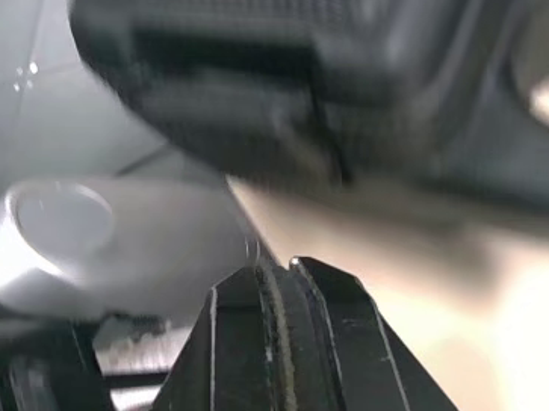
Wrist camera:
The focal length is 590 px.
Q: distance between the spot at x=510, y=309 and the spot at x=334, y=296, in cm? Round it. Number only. 5
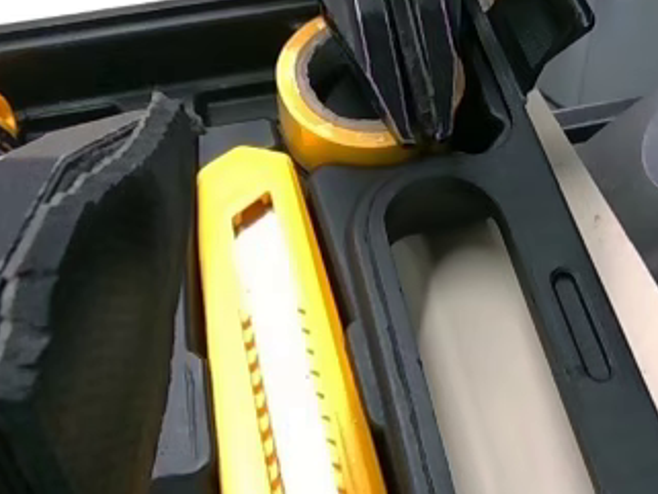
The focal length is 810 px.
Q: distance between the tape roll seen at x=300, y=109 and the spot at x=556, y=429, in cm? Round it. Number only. 10
